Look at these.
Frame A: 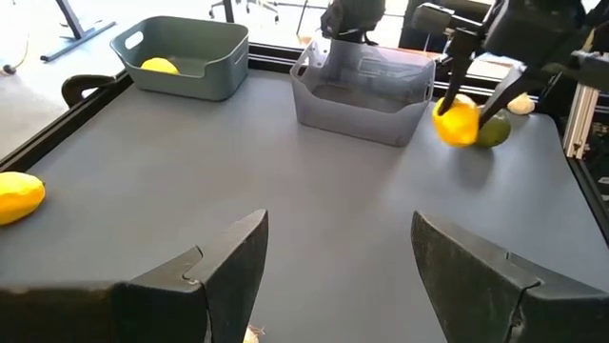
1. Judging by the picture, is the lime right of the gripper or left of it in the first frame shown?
Right
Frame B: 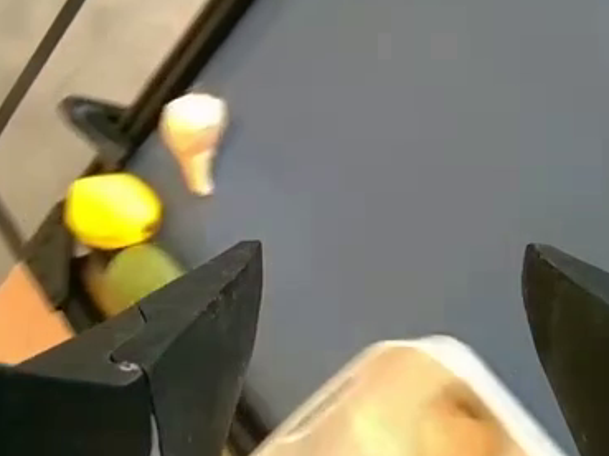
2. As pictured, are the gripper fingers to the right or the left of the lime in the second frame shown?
Right
